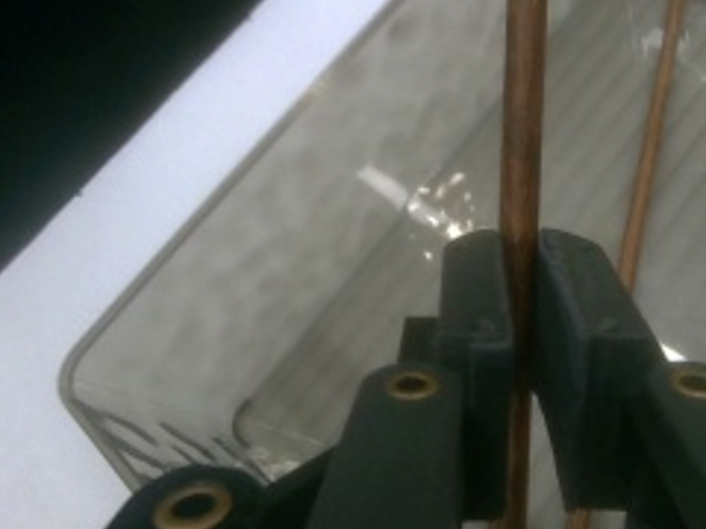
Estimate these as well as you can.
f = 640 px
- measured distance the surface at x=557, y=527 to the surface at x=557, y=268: 0.133 m
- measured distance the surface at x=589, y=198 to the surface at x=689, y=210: 0.034 m
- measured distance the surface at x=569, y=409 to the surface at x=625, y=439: 0.007 m
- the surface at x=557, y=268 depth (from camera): 0.080 m
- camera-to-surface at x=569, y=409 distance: 0.072 m
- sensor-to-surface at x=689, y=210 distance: 0.201 m
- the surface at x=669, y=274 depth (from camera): 0.196 m
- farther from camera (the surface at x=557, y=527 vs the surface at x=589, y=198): the surface at x=589, y=198
